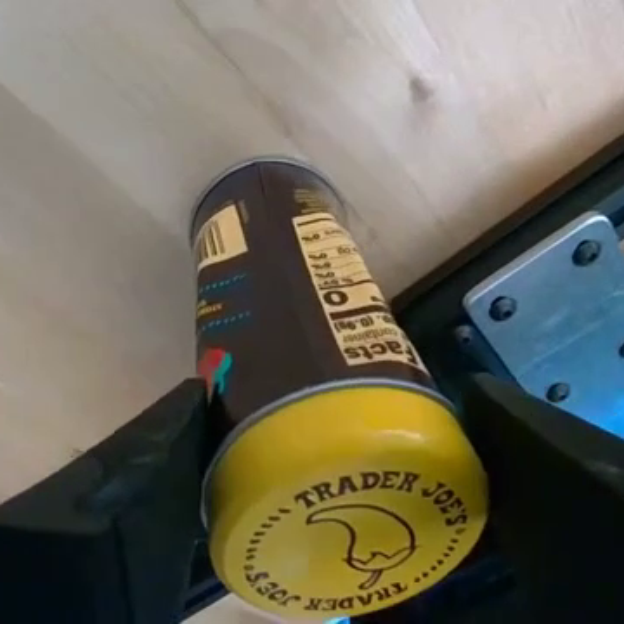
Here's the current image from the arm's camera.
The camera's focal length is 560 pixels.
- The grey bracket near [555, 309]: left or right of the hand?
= right
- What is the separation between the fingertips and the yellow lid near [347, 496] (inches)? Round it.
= 1
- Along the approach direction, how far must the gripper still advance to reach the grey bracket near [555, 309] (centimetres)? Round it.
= 8
